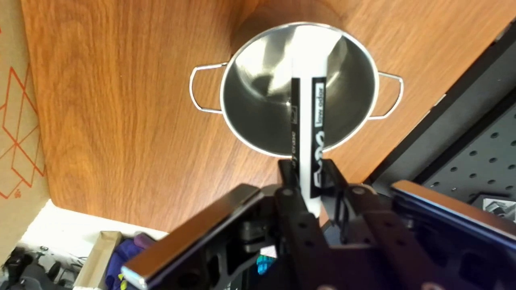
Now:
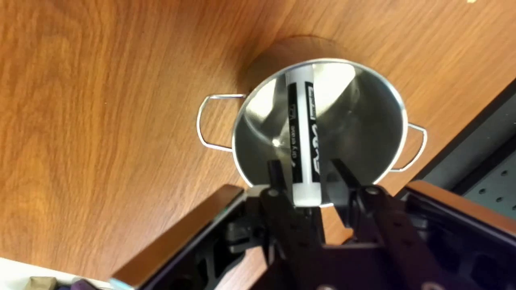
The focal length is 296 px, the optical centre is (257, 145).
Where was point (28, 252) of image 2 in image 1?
[83, 204]
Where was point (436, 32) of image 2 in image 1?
out of view
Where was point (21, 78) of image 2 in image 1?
[51, 60]
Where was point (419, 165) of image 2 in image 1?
[419, 113]
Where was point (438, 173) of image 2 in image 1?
[445, 120]
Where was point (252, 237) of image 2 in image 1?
on the gripper
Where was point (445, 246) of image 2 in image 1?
on the gripper
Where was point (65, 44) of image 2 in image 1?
[79, 28]
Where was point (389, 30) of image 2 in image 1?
out of view
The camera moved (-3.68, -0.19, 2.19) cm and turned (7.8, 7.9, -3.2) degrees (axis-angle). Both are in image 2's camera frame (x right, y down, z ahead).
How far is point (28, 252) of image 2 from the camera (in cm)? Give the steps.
Same point in image 1: (83, 204)
Lens distortion: small
Corrected for the turn = (83, 204) rotated by (-7.8, -7.9, 3.2) degrees = (10, 243)
Disparity in x = 10 - 28 = -18 px
Pixels from centre = 10 - 257 = -247 px
Depth = (focal length * move right - pixels from centre * move ahead) / disparity = (296 * (-3.68) - (-247) * 2.19) / (-18) = (-1089.28 - (-540.93)) / (-18) = -548.35 / (-18) = 30.5 cm
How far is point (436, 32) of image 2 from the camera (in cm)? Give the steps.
Same point in image 1: out of view, so can't triangulate
Depth ≈ 20.3 cm
